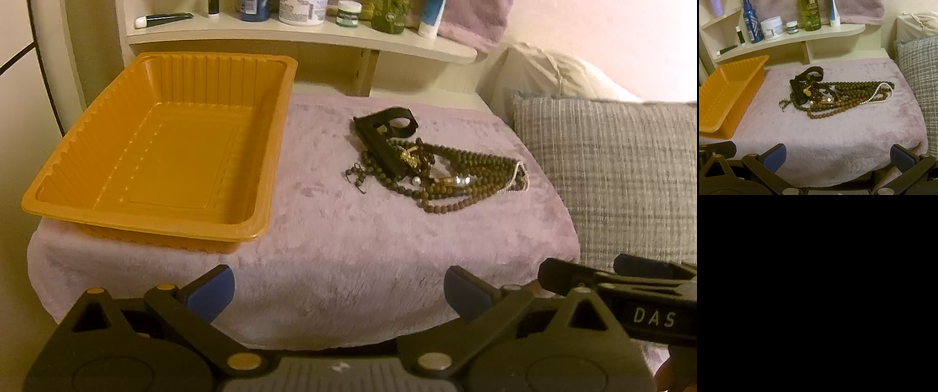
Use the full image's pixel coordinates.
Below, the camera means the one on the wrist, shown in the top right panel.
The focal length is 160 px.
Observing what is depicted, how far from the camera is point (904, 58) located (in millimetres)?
361

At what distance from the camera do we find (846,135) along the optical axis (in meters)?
0.267

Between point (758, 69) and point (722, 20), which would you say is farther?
point (722, 20)

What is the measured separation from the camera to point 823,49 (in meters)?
0.523

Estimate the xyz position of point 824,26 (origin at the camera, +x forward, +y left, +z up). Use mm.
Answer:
(446, -14, 210)

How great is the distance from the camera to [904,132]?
0.245 meters

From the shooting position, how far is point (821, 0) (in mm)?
406

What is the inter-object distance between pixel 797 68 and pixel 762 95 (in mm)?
131

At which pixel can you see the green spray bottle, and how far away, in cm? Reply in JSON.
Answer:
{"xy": [811, 3], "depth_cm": 37.9}

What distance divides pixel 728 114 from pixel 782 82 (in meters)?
0.181

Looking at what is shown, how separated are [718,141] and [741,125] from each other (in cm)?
7.1

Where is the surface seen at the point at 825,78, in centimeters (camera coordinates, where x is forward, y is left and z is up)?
(40.8, -1.8, 4.9)

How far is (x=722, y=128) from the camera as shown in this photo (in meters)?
0.273

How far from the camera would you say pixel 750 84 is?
0.372m

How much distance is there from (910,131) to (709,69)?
0.787 metres

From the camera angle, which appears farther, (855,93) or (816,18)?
(816,18)

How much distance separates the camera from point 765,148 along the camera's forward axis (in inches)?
11.33

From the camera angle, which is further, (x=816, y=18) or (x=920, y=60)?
(x=816, y=18)
